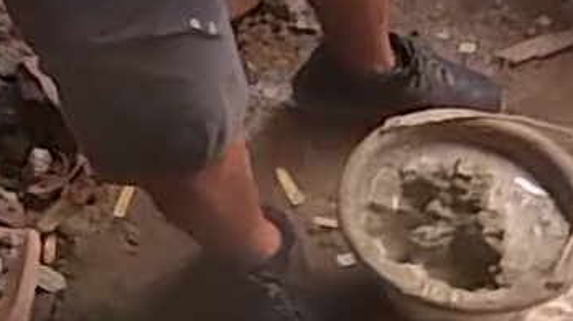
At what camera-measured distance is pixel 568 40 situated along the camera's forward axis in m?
1.34

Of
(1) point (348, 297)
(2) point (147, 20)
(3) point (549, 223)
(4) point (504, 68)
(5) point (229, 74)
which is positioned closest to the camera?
(2) point (147, 20)

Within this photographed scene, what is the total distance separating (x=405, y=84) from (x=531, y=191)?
0.23 meters

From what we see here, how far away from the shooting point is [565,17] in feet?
4.46

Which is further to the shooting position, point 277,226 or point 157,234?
point 157,234

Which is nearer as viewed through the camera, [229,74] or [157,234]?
[229,74]

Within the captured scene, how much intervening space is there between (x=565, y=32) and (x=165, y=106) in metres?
0.82

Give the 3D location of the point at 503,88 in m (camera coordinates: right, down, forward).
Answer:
(0.281, -0.096, 1.289)

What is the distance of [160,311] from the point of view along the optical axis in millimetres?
1135

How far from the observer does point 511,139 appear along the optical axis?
1.08 metres

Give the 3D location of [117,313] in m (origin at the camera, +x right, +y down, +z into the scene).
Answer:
(-0.202, 0.183, 1.138)

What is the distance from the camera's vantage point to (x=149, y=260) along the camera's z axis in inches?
45.41

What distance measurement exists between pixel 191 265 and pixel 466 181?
1.103 feet

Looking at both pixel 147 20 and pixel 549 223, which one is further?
pixel 549 223

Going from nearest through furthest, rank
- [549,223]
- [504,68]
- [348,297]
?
1. [549,223]
2. [348,297]
3. [504,68]

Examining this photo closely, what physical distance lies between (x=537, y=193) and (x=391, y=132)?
16.6cm

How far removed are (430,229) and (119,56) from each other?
51.6cm

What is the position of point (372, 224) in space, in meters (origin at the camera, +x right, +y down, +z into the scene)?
(0.092, 0.069, 1.056)

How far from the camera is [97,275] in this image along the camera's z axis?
1.17m

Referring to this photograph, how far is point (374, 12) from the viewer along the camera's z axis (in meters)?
1.04

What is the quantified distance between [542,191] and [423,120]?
0.483ft

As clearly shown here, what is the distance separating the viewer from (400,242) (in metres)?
1.05

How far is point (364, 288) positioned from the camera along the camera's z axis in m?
1.13
